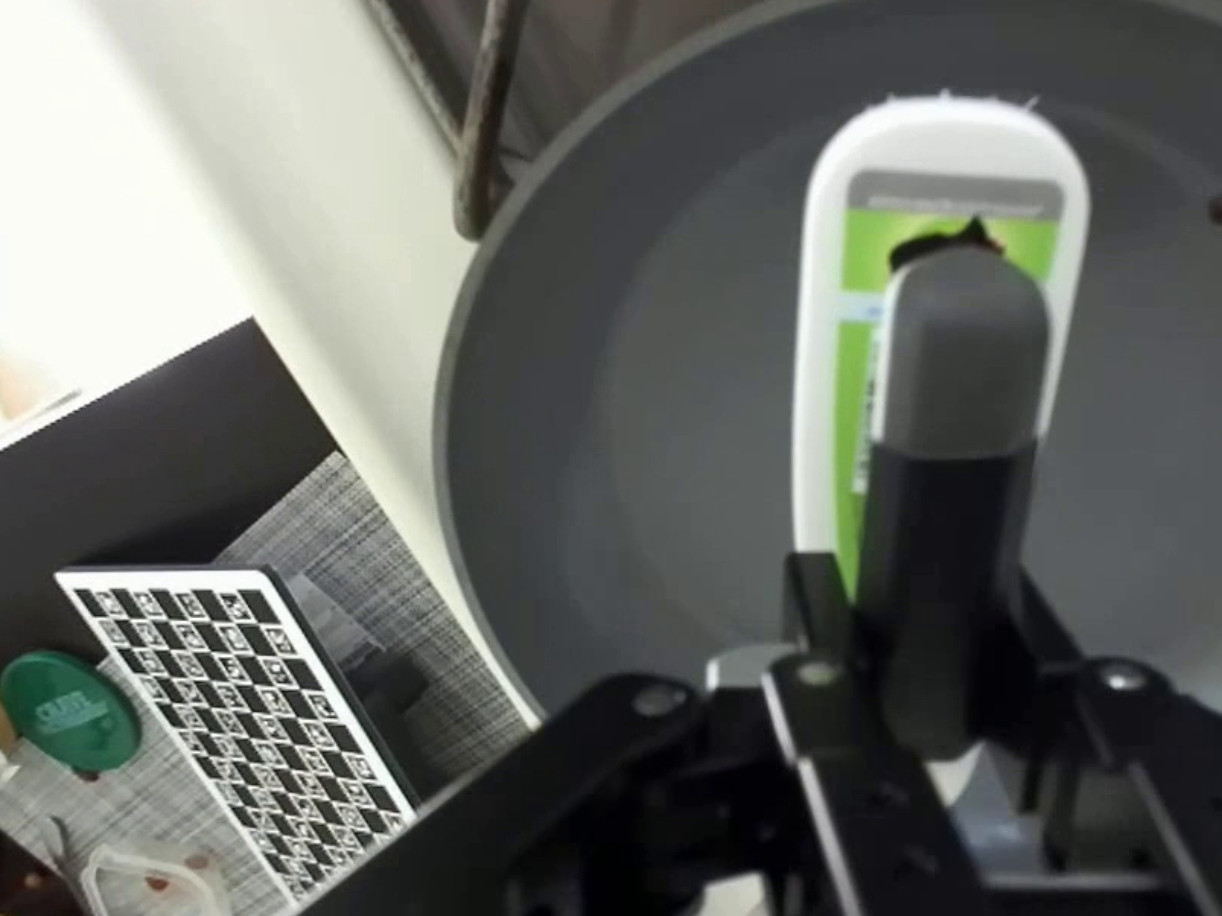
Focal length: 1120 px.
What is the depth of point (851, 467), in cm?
16.7
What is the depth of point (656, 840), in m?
0.118
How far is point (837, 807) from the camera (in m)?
0.097
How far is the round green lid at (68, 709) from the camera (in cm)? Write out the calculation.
Actual size: about 9.0 cm
Edges: (7, 665), (131, 756)
Size in pixels = sqrt((131 - 7)^2 + (756 - 665)^2) = 154 px
Depth = focal length * actual size / size in pixels = 1120 * 9.0 / 154 = 65.5 cm
